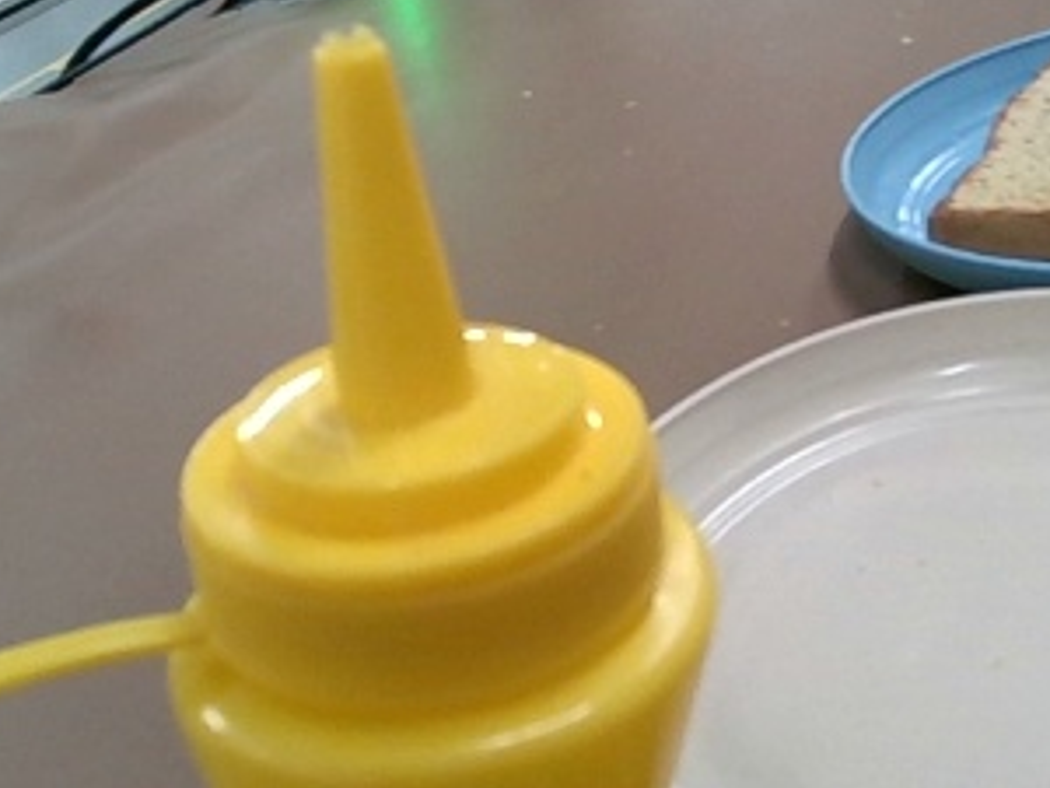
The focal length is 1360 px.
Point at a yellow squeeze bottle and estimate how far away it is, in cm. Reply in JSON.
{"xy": [456, 593], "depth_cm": 8.9}
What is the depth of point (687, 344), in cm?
42.7
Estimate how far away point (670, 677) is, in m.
0.10
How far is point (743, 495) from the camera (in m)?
0.34
